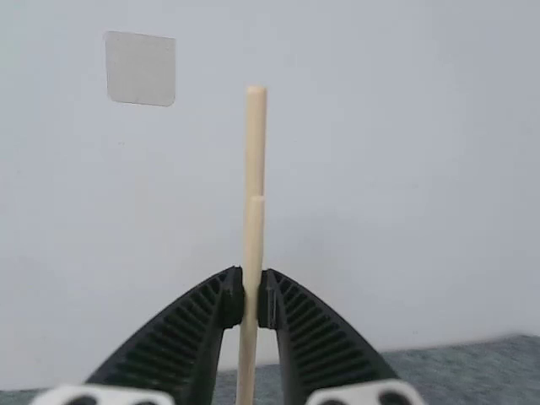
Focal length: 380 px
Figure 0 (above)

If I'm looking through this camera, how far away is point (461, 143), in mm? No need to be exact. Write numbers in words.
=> Four hundred three millimetres
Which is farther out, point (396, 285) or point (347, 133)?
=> Point (396, 285)
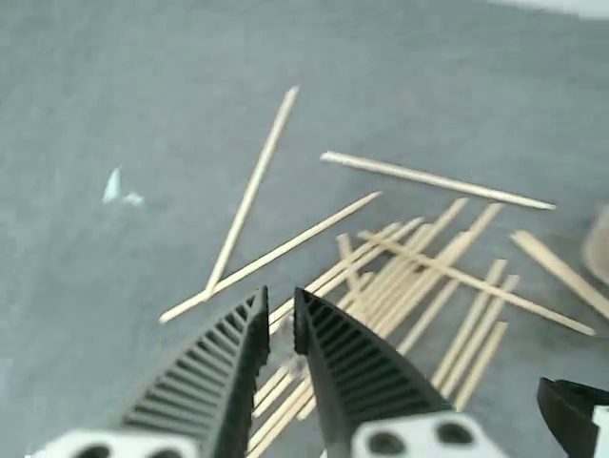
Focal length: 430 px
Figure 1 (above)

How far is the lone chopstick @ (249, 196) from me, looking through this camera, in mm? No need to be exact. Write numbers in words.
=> Two hundred ninety-seven millimetres
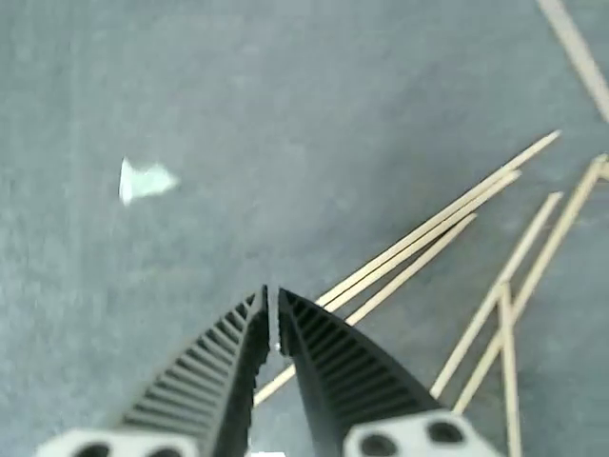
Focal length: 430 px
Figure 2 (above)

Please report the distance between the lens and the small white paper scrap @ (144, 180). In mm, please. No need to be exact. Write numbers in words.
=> Two hundred fifty millimetres
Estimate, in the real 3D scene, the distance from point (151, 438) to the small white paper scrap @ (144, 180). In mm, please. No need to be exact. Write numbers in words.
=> One hundred ninety-eight millimetres
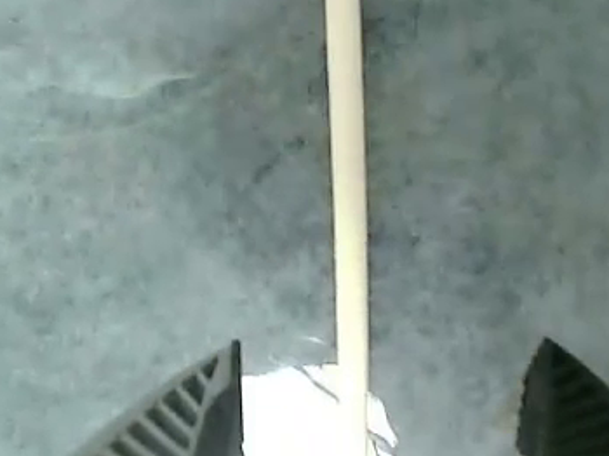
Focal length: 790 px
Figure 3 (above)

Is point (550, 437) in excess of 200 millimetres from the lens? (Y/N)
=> N
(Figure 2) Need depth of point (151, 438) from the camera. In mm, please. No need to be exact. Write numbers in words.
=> Seventy-three millimetres
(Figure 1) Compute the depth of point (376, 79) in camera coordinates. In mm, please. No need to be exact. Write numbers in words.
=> Three hundred twenty millimetres
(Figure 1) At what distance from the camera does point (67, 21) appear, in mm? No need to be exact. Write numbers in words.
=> Two hundred eighty-five millimetres
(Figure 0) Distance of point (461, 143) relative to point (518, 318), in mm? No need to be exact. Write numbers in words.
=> Two hundred eighty-eight millimetres
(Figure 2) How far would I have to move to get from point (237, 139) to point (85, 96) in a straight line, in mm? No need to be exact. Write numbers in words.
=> Eighty-nine millimetres
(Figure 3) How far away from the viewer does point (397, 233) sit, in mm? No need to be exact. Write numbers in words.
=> One hundred forty-seven millimetres
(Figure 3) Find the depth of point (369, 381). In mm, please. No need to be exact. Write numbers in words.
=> One hundred fifty-six millimetres
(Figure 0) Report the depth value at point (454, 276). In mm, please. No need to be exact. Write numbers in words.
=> Four hundred seventy-eight millimetres
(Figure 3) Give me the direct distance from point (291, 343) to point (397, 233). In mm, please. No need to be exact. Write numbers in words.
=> Thirty-one millimetres
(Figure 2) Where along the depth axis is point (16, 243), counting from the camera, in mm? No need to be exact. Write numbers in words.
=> Two hundred fifty-three millimetres
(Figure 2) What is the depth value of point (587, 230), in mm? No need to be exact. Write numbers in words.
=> Two hundred fifty-eight millimetres
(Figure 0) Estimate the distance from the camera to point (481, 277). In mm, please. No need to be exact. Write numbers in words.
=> Four hundred eighty-four millimetres
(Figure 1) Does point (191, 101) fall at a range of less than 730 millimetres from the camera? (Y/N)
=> Y
